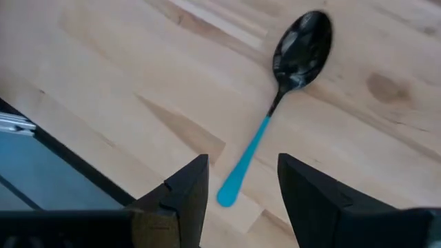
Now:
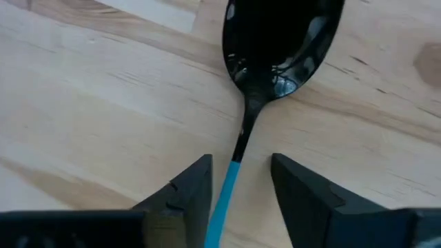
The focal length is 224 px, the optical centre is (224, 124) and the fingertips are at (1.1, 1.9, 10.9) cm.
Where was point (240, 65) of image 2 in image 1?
[280, 69]
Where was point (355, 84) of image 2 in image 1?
[335, 88]
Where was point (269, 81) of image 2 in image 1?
[292, 79]
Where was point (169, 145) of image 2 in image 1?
[235, 104]
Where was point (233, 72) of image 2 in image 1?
[276, 72]
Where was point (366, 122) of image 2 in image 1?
[338, 108]
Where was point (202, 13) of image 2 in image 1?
[266, 41]
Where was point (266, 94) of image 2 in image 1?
[290, 85]
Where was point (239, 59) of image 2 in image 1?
[280, 66]
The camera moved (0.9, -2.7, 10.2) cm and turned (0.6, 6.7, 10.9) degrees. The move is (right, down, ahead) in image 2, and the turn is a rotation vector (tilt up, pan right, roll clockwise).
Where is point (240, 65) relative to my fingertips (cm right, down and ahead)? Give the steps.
In image 1: (280, 69)
Lens distortion: small
Without the rotation = (280, 69) rotated by (-0.6, -6.7, -10.9) degrees = (242, 66)
Parallax in x = 242 - 240 = 2 px, too small to triangulate
Depth ~ 9.1 cm
Right of the camera = (x - centre x) * depth / focal length = (240 - 224) * 9.1 / 224 = 0.7 cm
Down from the camera = (y - centre y) * depth / focal length = (65 - 124) * 9.1 / 224 = -2.4 cm
Offset = (right, down, depth) - fingertips = (0.7, -2.4, 9.1) - (1.1, 1.9, 10.9) = (-0.4, -4.3, -1.8) cm
Would closing now pinch that exact spot? no
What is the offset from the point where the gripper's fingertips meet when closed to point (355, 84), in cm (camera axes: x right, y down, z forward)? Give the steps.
In image 1: (335, 88)
Lens distortion: small
Without the rotation = (335, 88) rotated by (-0.6, -6.7, -10.9) degrees = (296, 75)
Parallax in x = 296 - 355 = -59 px
Pixels from centre = 296 - 224 = 72 px
Depth = (focal length * move right - pixels from centre * move ahead) / parallax = (224 * 0.9 - 72 * 10.2) / (-59) = (201.6 - 734.4) / (-59) = -532.8 / (-59) = 9.0 cm
Right of the camera = (x - centre x) * depth / focal length = (355 - 224) * 9.0 / 224 = 5.3 cm
Down from the camera = (y - centre y) * depth / focal length = (84 - 124) * 9.0 / 224 = -1.6 cm
Offset = (right, down, depth) - fingertips = (5.3, -1.6, 9.0) - (1.1, 1.9, 10.9) = (4.2, -3.5, -1.9) cm
Would closing now pinch that exact spot? no
